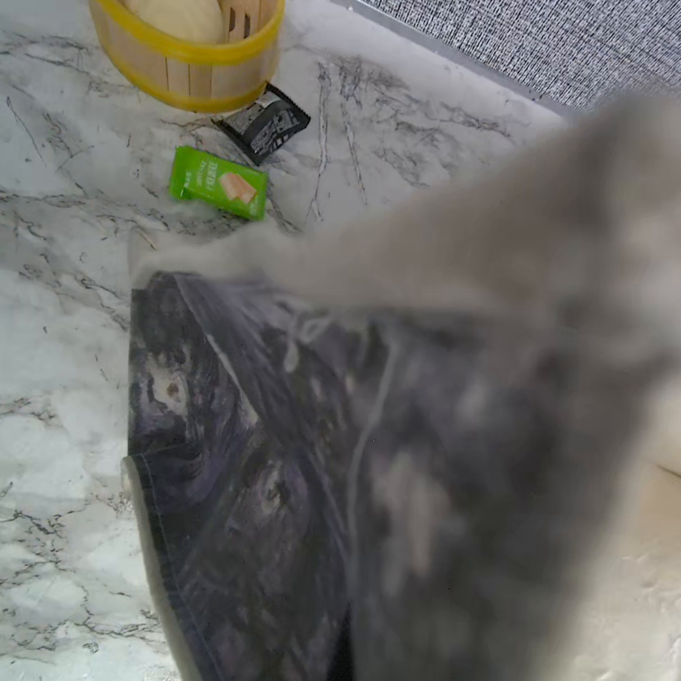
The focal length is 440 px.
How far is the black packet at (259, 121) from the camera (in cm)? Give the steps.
Actual span: about 6.8 cm
Endpoints: (235, 144), (287, 96)
Apparent span = sqrt((287 - 235)^2 + (144 - 96)^2) = 71 px
Depth = focal length * actual span / apparent span = 440 * 6.8 / 71 = 42.1 cm
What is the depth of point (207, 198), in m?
0.377
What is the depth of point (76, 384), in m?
0.331
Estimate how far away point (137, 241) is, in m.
0.362
